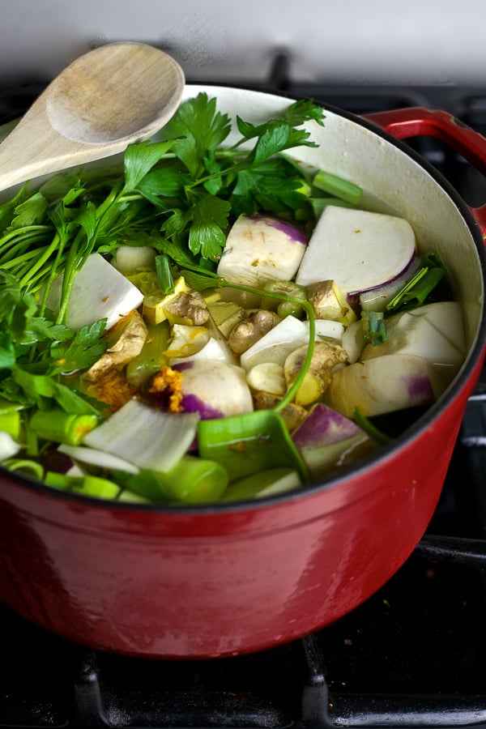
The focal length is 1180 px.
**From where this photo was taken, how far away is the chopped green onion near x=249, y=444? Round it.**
54 cm

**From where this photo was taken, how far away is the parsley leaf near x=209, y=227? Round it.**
62 cm

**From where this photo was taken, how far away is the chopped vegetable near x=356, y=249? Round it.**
65 cm

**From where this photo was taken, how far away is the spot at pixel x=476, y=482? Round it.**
67 cm

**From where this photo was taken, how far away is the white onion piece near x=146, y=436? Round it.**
54 cm

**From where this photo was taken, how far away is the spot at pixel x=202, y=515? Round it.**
46 cm

